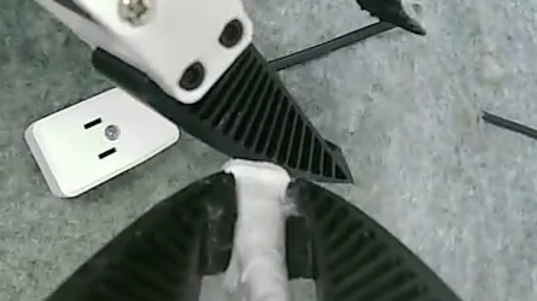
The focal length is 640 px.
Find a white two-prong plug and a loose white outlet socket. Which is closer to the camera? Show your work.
White two-prong plug: at (260, 242), depth ≈ 12.1 cm
Loose white outlet socket: at (101, 146), depth ≈ 22.9 cm
Comparison: 12.1 < 22.9
Closer: white two-prong plug
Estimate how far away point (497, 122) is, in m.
0.351
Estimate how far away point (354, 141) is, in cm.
30.5
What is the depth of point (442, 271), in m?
0.323
